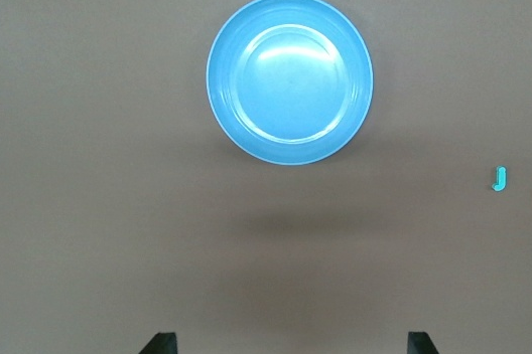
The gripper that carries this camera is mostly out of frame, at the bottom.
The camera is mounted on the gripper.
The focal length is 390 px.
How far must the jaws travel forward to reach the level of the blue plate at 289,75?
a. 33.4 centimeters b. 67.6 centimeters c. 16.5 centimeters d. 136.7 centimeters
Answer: a
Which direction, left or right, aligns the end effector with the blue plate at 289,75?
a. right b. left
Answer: b
